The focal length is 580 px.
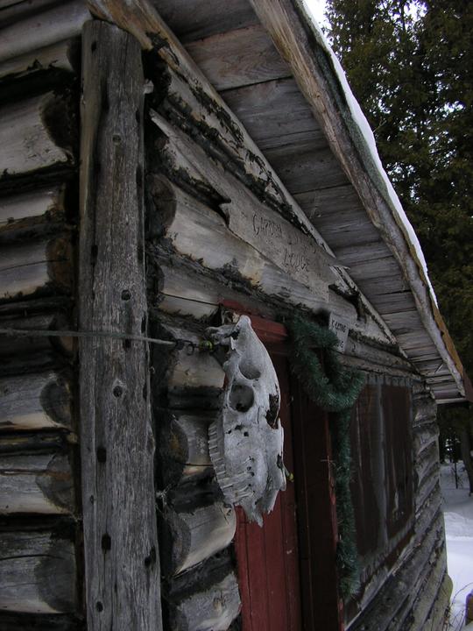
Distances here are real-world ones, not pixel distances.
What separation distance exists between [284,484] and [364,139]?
1.65 meters

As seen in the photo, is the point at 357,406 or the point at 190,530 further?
the point at 357,406

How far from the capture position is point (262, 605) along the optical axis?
9.74 ft

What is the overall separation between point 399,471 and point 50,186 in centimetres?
486

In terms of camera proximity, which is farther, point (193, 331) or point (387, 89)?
point (387, 89)

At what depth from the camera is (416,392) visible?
7.31 metres

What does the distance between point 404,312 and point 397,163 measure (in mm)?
9121

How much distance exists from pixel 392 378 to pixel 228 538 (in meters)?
3.83

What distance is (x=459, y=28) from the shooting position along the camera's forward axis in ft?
40.9

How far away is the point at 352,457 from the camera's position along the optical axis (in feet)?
13.6

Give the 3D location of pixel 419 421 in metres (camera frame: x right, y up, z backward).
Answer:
(2.35, -1.37, -7.45)

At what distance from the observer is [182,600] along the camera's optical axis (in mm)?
1870

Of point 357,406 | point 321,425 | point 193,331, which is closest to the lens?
point 193,331

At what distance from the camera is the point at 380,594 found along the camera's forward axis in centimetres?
472

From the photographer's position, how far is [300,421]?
3580mm

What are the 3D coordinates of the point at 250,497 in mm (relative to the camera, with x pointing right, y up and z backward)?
(51, -643, -2051)

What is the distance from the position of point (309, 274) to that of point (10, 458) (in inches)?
74.5

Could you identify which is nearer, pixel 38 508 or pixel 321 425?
pixel 38 508

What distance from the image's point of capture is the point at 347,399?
3406mm

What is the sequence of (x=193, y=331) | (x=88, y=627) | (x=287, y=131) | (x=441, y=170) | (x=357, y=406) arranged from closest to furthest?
1. (x=88, y=627)
2. (x=193, y=331)
3. (x=287, y=131)
4. (x=357, y=406)
5. (x=441, y=170)

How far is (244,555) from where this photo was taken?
2.81 metres

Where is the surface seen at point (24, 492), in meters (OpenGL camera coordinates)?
(-0.65, -0.54, -1.78)

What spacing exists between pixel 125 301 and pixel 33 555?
0.82 m
